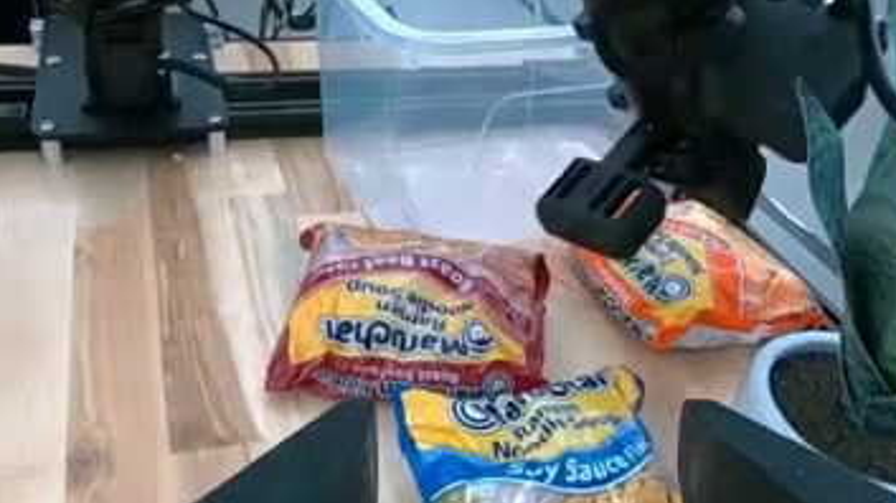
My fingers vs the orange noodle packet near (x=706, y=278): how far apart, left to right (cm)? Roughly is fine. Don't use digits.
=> right thirteen centimetres
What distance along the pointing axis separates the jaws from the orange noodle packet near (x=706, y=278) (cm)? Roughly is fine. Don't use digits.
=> thirty-four centimetres
